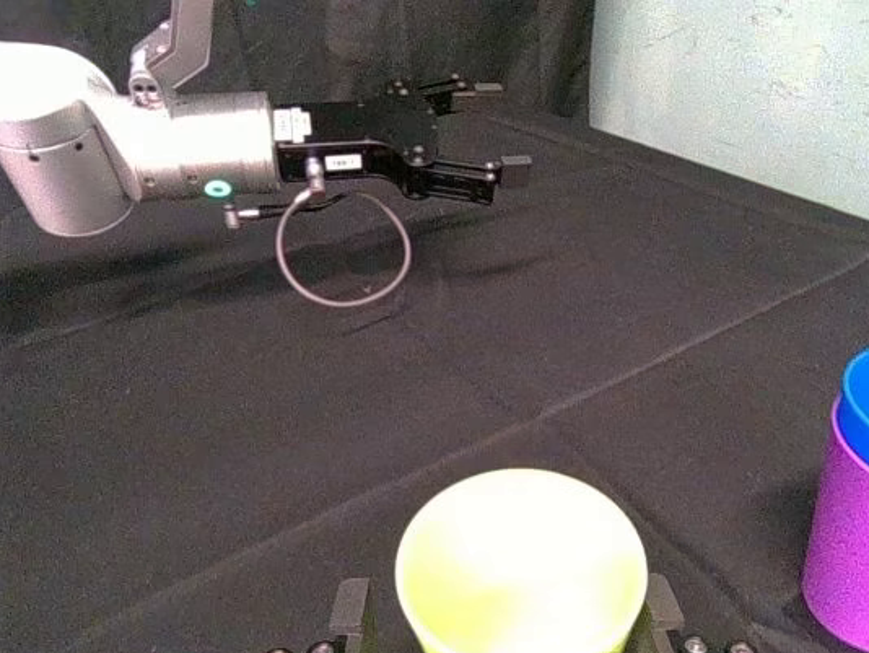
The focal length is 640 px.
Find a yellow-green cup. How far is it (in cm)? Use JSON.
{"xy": [523, 565], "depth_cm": 19.7}
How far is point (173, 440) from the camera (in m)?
0.342
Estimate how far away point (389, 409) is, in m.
0.349
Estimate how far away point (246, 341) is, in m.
0.415
